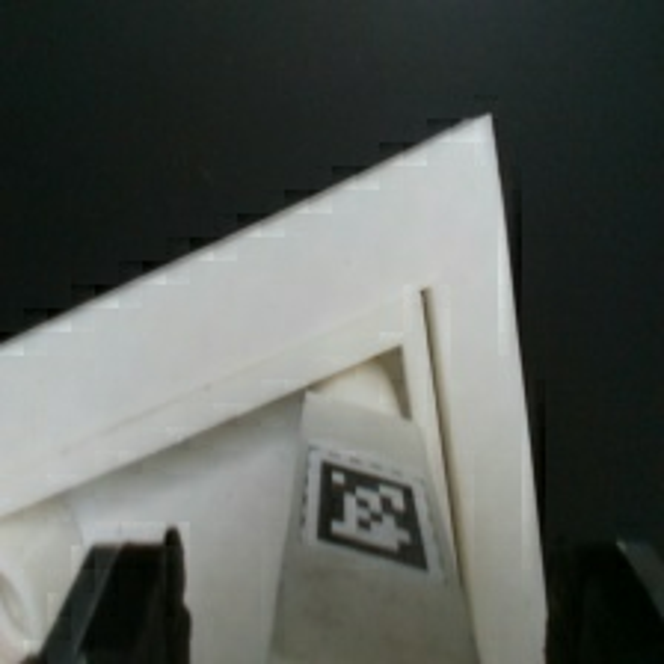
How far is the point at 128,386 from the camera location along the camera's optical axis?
0.126 m

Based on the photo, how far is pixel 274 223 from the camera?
0.388 feet

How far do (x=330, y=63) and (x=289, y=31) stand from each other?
0.044 ft

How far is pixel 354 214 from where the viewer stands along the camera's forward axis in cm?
11.7

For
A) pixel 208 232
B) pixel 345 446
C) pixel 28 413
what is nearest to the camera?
pixel 345 446

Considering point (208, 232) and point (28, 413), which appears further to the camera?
point (208, 232)

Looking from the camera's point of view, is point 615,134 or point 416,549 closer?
point 416,549

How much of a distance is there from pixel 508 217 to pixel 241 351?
8.4 cm

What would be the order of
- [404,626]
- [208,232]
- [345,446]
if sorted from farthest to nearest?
[208,232] > [345,446] > [404,626]

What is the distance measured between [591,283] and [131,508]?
0.155 m

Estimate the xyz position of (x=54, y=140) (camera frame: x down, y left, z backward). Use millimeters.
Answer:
(-33, 89, -148)

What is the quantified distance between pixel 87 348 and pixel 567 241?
140 mm

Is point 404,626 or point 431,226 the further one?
point 431,226

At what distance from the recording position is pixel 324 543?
83mm

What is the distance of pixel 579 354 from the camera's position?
0.149 m

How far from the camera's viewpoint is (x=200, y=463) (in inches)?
6.15

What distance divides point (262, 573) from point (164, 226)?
0.073 m

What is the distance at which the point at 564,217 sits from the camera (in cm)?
14.4

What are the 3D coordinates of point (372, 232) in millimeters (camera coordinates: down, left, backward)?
(-13, -9, -117)

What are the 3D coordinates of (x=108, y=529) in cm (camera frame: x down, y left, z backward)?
(3.9, 7.8, -16.1)

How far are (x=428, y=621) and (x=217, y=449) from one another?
3.81 inches

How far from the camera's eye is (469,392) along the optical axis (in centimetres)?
12.1

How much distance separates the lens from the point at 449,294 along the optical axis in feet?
0.389
